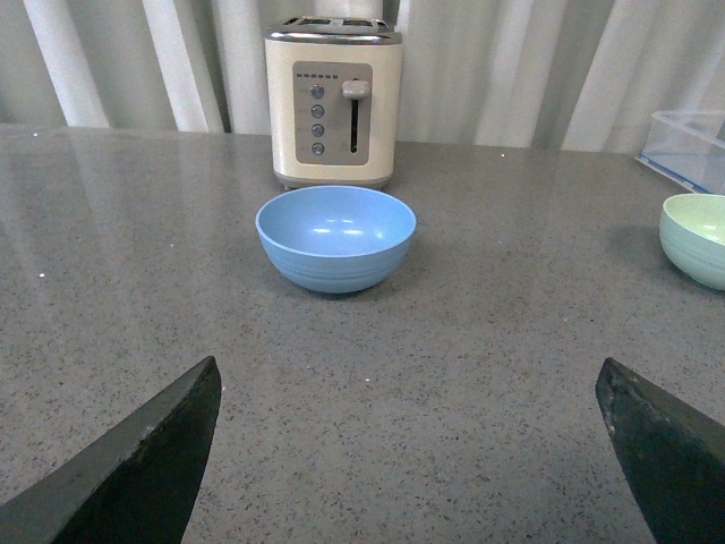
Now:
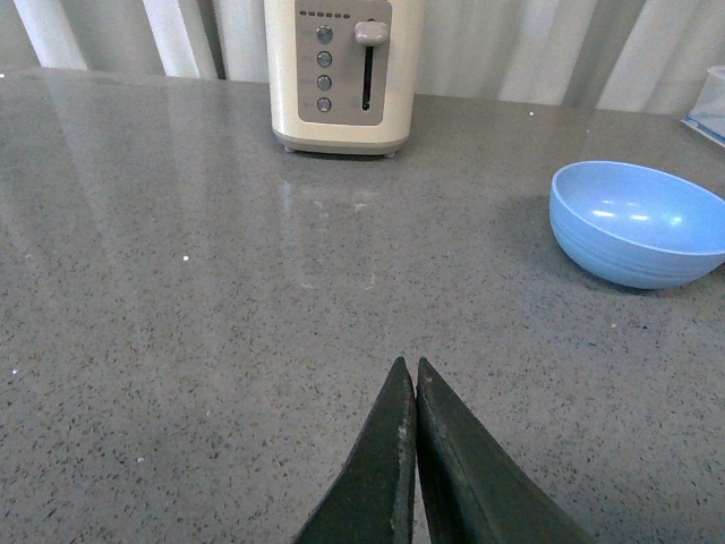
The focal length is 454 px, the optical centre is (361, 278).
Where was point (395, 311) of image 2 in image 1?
[380, 311]
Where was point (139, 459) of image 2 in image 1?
hidden
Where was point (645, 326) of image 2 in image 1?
[592, 320]
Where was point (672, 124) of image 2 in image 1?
[627, 161]
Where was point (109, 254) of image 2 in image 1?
[136, 273]
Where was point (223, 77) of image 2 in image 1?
[229, 131]
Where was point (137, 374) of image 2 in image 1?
[165, 360]
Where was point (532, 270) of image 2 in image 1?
[498, 279]
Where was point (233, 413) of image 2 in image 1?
[245, 385]
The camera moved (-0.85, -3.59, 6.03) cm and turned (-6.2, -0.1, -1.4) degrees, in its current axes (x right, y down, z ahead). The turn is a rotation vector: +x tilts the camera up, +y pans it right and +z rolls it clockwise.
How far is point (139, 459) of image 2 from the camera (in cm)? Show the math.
Match in image 1: hidden, so can't triangulate
Depth ~ 21.7 cm
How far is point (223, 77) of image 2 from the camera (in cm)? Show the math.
Match in image 1: (229, 131)
Lens distortion: small
Without the rotation = (229, 131) rotated by (6.2, 0.1, 1.4) degrees = (229, 71)
Shift in x = 229 - 223 = 6 px, too small to triangulate
Depth ~ 73.7 cm
